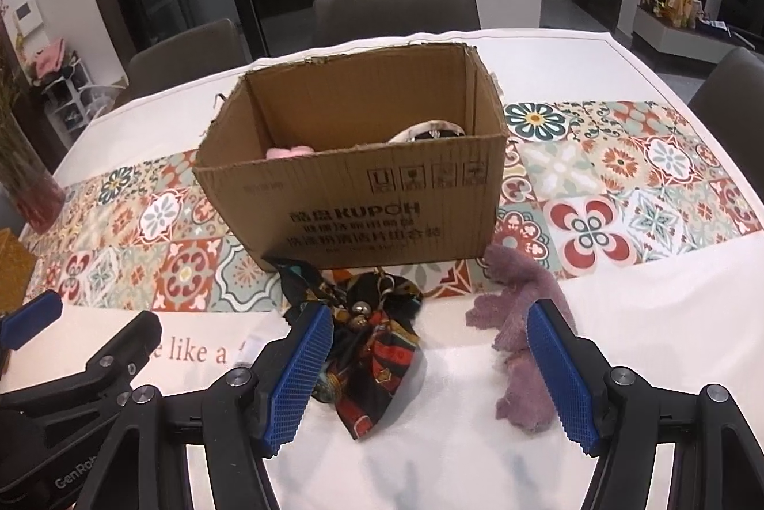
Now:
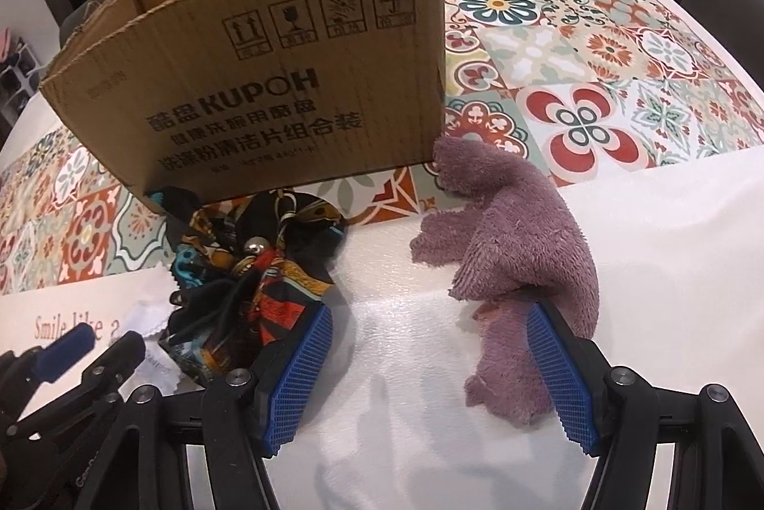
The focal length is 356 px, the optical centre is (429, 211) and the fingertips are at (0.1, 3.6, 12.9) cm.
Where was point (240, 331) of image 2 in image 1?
[354, 363]
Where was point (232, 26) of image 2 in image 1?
[373, 174]
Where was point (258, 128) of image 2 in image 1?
[371, 230]
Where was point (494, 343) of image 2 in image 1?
[517, 378]
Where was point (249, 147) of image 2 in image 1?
[360, 240]
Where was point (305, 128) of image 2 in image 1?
[403, 233]
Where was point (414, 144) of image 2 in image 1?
[472, 247]
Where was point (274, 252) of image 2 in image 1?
[381, 314]
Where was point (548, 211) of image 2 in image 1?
[555, 301]
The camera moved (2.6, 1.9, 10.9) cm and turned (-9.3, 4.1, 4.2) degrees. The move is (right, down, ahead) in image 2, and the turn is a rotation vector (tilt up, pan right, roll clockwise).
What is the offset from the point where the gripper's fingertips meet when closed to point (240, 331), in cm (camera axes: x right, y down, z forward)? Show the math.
Same point in image 1: (354, 363)
Lens distortion: too large to triangulate
Depth by eye: about 14.6 cm
Right of the camera: about -9.0 cm
Down from the camera: about 5.7 cm
From the fingertips = (right, down, depth) - fingertips = (-9.0, 5.7, 14.6) - (0.1, 3.6, 12.9) = (-9.1, 2.1, 1.7) cm
Between the fingers? no
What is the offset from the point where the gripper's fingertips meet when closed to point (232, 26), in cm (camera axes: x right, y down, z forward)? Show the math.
Same point in image 1: (373, 174)
Lens distortion: too large to triangulate
Depth by eye: about 12.0 cm
Right of the camera: about -8.4 cm
Down from the camera: about -7.9 cm
From the fingertips = (right, down, depth) - fingertips = (-8.4, -7.9, 12.0) - (0.1, 3.6, 12.9) = (-8.5, -11.5, -0.9) cm
Between the fingers? no
